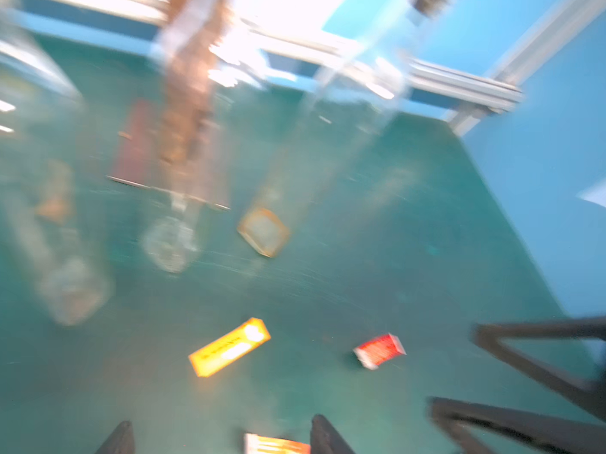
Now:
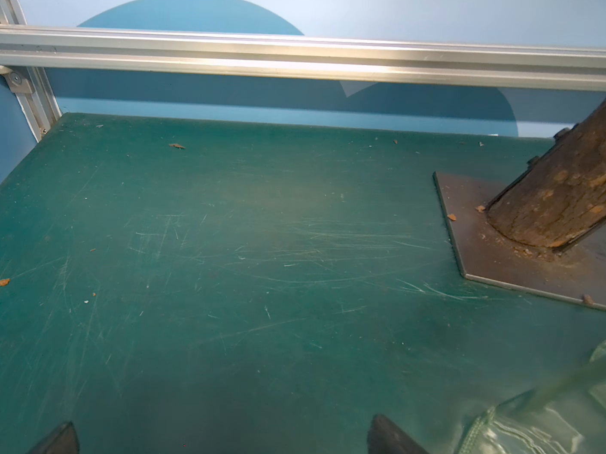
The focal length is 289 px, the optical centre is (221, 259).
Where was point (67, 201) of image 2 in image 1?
out of view
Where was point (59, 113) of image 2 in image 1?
out of view
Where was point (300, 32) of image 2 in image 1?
out of view
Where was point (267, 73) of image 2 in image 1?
out of view
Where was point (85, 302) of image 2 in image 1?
out of view
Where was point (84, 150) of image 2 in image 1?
out of view
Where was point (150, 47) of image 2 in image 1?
out of view
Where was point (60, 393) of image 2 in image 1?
out of view
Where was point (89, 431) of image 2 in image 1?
out of view
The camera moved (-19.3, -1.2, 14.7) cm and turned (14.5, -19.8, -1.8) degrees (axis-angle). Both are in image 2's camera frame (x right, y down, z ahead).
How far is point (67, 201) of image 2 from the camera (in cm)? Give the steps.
In image 1: out of view, so can't triangulate
Depth: about 27.3 cm
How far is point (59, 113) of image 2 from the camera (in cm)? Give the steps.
In image 1: out of view, so can't triangulate
Depth: about 39.8 cm
